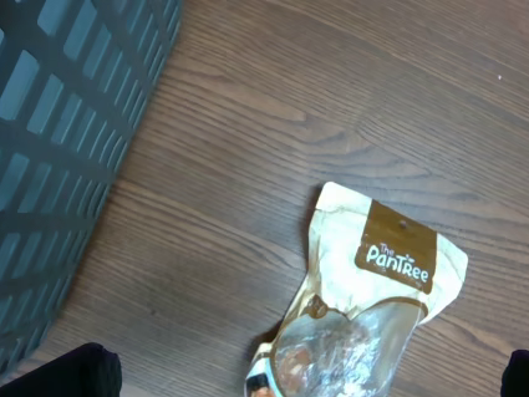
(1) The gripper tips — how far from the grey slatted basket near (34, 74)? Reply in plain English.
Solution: It measures 15.9 cm.
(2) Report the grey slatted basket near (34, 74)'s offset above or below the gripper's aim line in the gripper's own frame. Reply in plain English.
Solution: The gripper should go 5.6 cm up.
